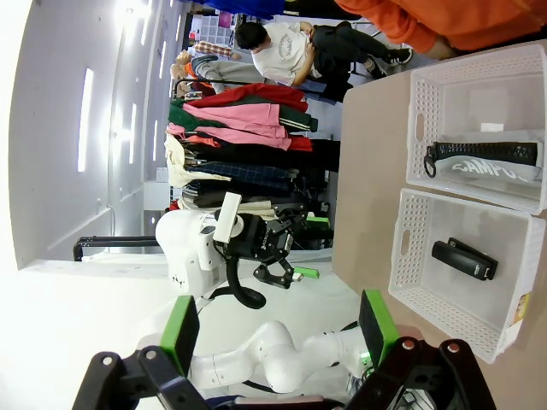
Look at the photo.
small black stapler pixel: 464,259
